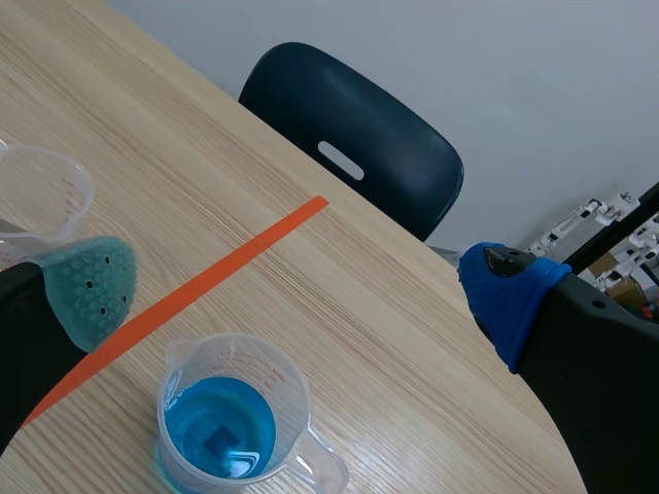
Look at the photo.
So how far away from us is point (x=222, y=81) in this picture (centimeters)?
I'd say 108.8 centimeters.
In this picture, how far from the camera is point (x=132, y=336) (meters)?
0.331 meters from the camera.
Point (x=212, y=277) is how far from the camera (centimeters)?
Its depth is about 40.2 centimeters.
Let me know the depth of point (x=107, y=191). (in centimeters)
41.6 centimeters from the camera.
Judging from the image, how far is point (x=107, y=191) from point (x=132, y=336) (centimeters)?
17.1 centimeters
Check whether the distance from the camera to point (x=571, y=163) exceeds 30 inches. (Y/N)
Y
